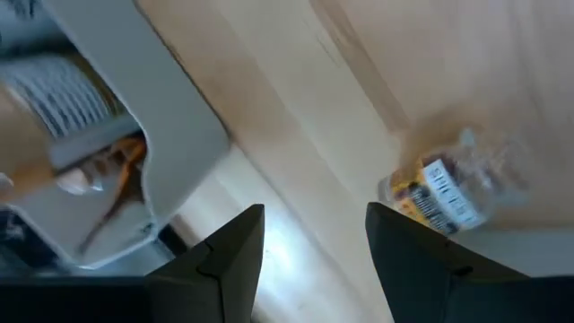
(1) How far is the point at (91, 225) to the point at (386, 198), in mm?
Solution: 209 millimeters
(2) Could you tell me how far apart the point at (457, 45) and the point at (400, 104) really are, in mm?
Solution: 35 millimeters
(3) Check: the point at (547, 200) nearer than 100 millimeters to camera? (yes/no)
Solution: no
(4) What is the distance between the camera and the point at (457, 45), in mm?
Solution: 127 millimeters
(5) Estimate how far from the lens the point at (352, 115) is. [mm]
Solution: 161 millimeters
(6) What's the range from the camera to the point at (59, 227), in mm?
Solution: 205 millimeters
